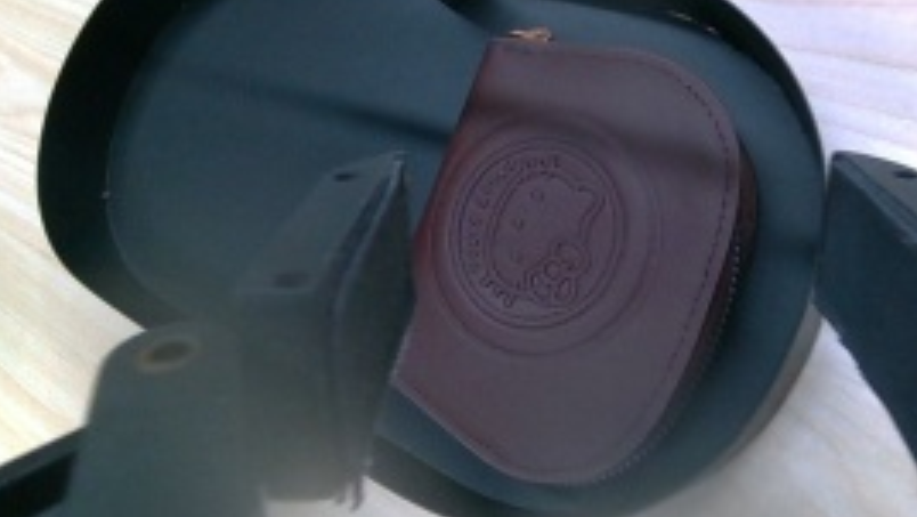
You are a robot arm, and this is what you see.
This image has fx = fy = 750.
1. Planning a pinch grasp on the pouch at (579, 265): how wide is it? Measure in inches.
Around 3.2 inches, I'd say.
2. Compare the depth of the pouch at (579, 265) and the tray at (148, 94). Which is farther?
The tray lies farther out.
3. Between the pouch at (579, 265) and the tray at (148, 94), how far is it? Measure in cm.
Close to 22.8 centimeters.
